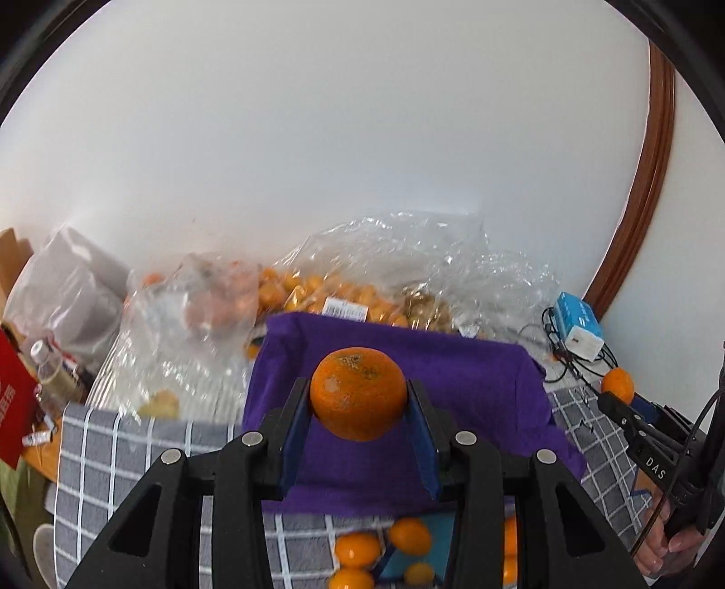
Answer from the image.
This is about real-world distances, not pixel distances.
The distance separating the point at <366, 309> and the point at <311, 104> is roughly 0.284 m.
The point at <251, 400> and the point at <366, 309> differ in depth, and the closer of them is the point at <251, 400>.
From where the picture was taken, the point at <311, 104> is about 0.282 m away.
